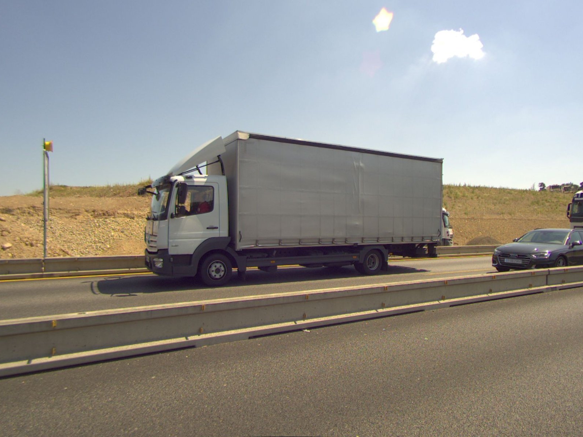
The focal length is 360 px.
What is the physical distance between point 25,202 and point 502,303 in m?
38.7

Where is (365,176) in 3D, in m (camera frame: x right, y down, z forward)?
(2.14, -1.16, 10.41)

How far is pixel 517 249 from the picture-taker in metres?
11.5

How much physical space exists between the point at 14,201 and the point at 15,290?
31934 mm

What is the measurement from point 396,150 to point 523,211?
7916 cm

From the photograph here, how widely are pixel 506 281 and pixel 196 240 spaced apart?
22.5 feet

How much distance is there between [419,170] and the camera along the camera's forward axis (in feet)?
38.1

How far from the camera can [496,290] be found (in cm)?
742

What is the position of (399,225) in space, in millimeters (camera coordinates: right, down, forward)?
(3356, 226, 11145)

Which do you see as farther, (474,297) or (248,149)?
(248,149)

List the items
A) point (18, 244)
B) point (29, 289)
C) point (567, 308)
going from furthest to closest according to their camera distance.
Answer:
1. point (18, 244)
2. point (29, 289)
3. point (567, 308)

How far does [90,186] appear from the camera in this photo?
4975 centimetres

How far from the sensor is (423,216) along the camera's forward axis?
1167cm

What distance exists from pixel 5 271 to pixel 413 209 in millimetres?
11395

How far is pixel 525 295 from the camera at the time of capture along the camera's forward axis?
7.47 metres

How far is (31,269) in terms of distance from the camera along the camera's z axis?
926 cm

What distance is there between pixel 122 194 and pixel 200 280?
34.3 meters

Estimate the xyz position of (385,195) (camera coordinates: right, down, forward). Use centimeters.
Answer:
(283, -66, 1082)

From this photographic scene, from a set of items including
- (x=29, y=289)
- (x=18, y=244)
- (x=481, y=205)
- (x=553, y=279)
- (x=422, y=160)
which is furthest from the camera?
(x=481, y=205)

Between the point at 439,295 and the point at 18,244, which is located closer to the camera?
the point at 439,295

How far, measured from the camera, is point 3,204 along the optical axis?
31883 millimetres

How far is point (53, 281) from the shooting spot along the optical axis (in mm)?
8469

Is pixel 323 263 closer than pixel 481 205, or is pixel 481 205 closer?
pixel 323 263
